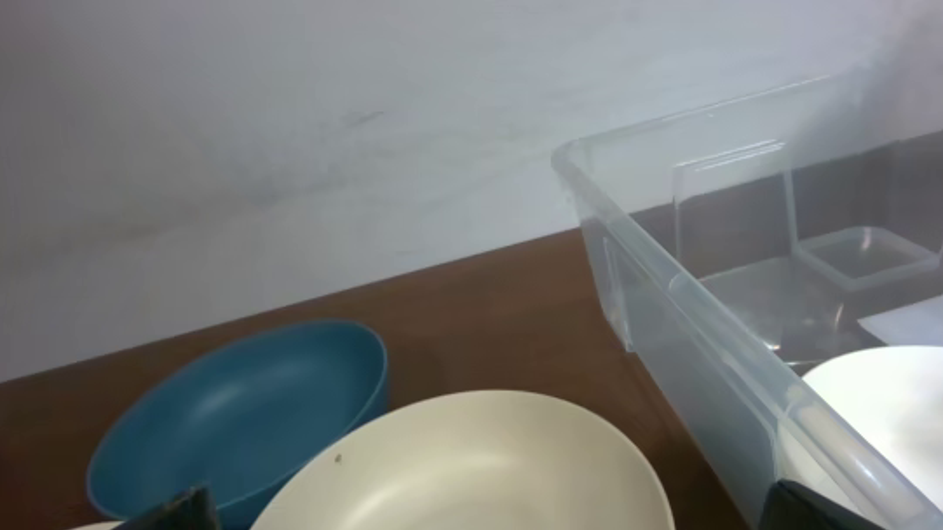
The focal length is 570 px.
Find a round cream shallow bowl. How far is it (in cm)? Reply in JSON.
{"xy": [478, 516], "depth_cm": 31.5}
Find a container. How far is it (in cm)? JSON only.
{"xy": [806, 208], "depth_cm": 46.2}
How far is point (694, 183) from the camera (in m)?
0.443
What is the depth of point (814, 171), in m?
0.449
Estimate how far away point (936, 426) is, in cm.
25.3
